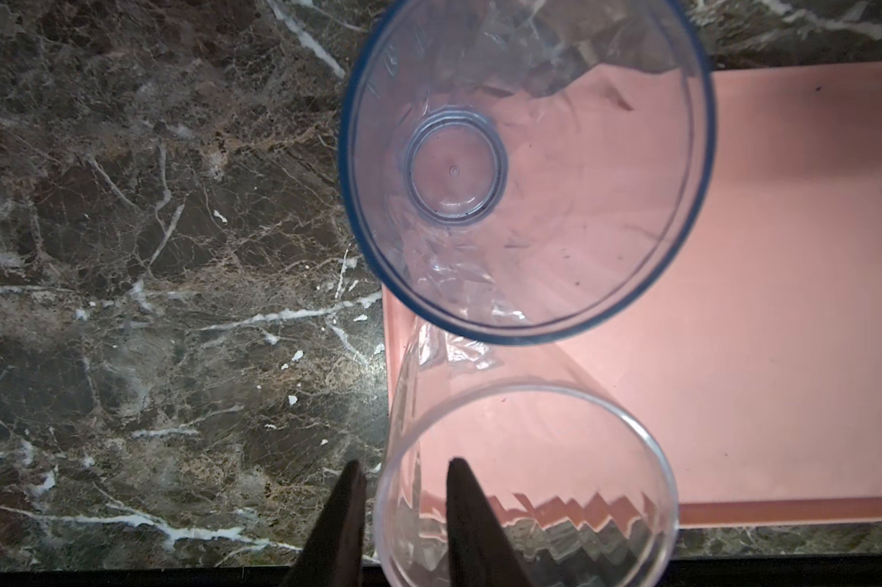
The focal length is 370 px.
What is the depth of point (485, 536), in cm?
6.8
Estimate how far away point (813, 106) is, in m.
0.209
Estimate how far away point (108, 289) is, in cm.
24.1
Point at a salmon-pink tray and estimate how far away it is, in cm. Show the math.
Location: (773, 359)
Edges: (750, 70), (750, 524)
Size in the image = 524 - 70 = 454 px
Actual size ≈ 27.9 cm
Distance = focal length * actual size / size in the image = 370 * 27.9 / 454 = 22.7 cm
